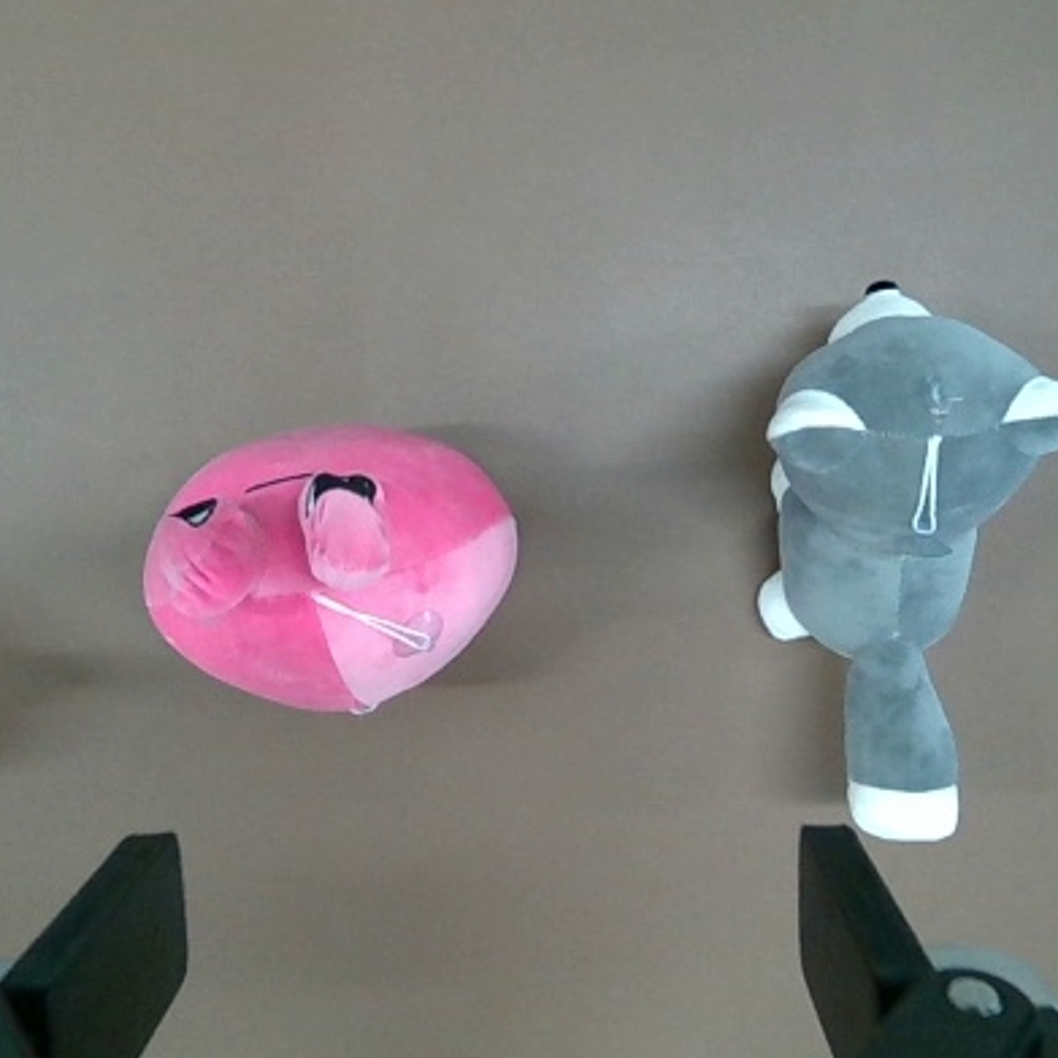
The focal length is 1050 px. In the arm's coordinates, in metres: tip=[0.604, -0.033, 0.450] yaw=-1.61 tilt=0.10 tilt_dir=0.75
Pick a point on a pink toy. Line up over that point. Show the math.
Pink toy: pixel (328, 564)
Where the gripper would land: (589, 530)
Offset right in the image ~ -0.101 m
Offset up in the image ~ 0.008 m (as if seen from straight overhead; perspective puts the point's pixel below the landing spot)
Image right, in the arm's axes = (cos(yaw), sin(yaw)) = (cos(-1.61), sin(-1.61)) = (-0.039, -0.999)
Image up, in the arm's axes = (-sin(yaw), cos(yaw)) = (0.999, -0.039)
Move = offset right * image right + offset up * image up = -0.101 * (-0.039, -0.999) + 0.008 * (0.999, -0.039) = (0.012, 0.101) m
New position = tip + move = (0.604, -0.033) + (0.012, 0.101) = (0.616, 0.068) m
Length of the move = sqrt(0.012**2 + 0.101**2) = 0.102 m
Lined up already (within 0.02 m)? 0.102 >= 0.02, so no
